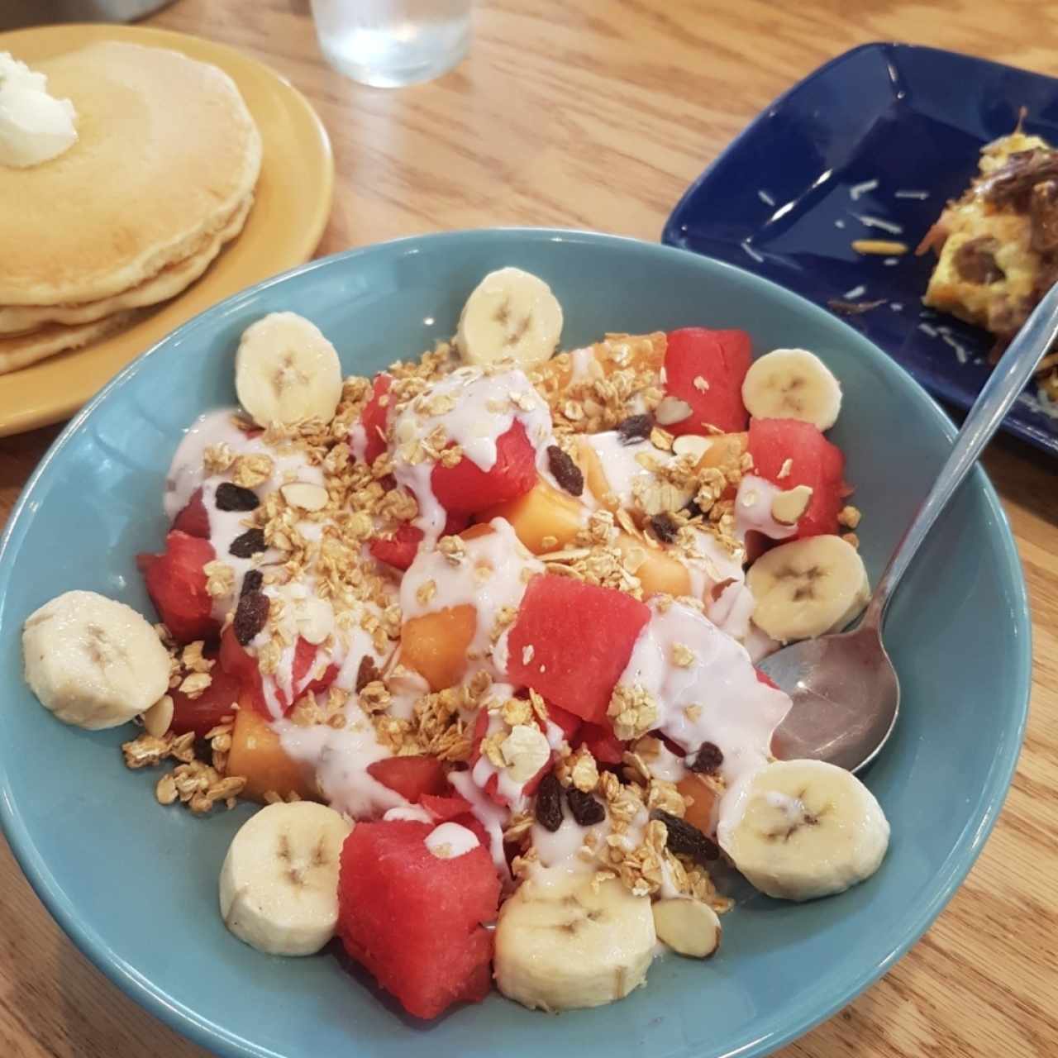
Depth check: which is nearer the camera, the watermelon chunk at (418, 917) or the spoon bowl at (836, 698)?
the watermelon chunk

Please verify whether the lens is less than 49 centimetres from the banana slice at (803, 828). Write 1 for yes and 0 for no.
1

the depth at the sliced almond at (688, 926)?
30 centimetres

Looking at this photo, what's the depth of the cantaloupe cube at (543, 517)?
34 centimetres

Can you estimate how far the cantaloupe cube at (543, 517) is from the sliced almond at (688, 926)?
9 centimetres

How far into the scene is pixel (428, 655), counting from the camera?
33 centimetres

